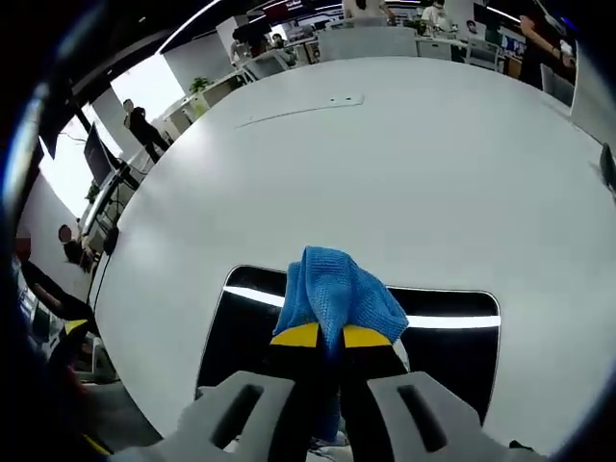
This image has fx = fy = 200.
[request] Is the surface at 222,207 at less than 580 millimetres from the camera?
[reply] Yes
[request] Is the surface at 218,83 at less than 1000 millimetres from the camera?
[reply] No
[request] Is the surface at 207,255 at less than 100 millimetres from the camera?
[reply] No
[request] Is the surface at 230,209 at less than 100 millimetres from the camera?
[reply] No
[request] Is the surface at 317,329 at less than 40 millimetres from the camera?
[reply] No
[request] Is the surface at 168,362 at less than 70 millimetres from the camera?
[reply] No
